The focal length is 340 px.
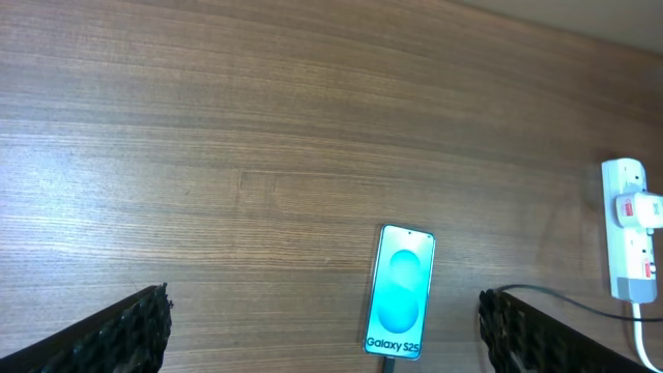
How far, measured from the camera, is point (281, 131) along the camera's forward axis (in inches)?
15.53

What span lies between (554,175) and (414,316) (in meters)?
0.304

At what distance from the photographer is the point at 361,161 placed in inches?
16.30

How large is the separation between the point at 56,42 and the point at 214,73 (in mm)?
160

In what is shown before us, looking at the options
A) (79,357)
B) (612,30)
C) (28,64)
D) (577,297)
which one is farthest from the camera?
(612,30)

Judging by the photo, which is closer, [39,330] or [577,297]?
[39,330]

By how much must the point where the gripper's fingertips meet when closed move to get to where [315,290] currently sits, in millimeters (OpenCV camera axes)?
(-18, 81, 278)

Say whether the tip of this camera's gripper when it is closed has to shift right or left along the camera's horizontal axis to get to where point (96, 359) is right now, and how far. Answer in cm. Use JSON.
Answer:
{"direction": "left", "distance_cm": 4.8}

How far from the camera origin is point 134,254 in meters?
0.334

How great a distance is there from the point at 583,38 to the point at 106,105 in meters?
0.712

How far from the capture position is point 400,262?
1.302 feet

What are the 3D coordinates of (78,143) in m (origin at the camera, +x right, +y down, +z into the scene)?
(-0.258, -0.045, 0.337)

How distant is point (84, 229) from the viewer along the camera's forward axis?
326 millimetres

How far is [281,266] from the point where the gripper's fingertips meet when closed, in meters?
0.284

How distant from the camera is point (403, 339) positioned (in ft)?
1.251

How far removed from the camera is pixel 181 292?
339mm

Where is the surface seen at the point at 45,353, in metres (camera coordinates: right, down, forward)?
(-0.051, 0.030, 0.059)

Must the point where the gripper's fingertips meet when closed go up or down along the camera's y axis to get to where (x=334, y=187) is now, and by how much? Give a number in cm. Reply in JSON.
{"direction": "up", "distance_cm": 3.4}

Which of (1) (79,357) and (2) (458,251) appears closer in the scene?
(1) (79,357)

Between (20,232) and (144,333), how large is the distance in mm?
334

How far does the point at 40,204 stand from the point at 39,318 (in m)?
0.106

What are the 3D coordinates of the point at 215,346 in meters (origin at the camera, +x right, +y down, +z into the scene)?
(-0.118, 0.162, 0.339)

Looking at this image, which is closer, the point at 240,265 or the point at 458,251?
the point at 240,265

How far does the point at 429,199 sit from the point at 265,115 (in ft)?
0.748

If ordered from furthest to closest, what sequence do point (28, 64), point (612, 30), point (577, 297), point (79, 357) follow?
point (612, 30) > point (577, 297) > point (28, 64) > point (79, 357)

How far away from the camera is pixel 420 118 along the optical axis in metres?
0.447

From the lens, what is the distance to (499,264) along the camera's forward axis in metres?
0.441
